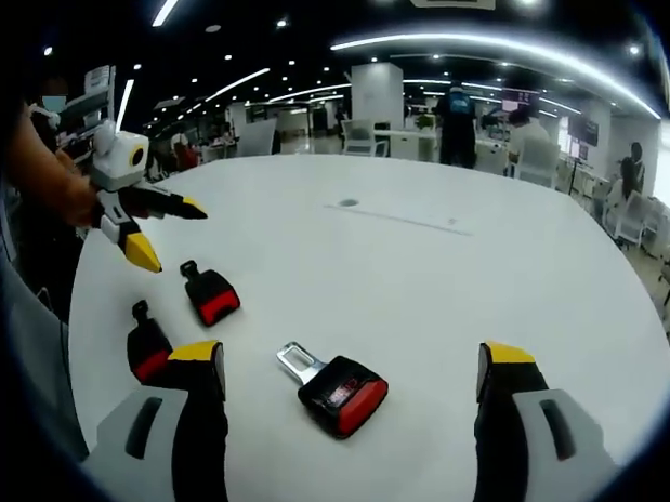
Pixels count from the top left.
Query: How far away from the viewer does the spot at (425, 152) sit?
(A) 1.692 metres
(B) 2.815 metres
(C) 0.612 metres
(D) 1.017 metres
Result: (B) 2.815 metres
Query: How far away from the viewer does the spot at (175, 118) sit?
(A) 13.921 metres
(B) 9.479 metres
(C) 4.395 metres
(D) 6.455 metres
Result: (C) 4.395 metres
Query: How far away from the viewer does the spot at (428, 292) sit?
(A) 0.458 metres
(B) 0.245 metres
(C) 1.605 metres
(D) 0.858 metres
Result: (B) 0.245 metres
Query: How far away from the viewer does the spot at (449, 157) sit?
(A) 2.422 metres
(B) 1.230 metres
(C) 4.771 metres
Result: (A) 2.422 metres
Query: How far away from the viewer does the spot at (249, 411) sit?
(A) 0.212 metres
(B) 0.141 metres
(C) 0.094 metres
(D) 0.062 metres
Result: (B) 0.141 metres
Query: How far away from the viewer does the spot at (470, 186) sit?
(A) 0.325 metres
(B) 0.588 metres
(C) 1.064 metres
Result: (B) 0.588 metres
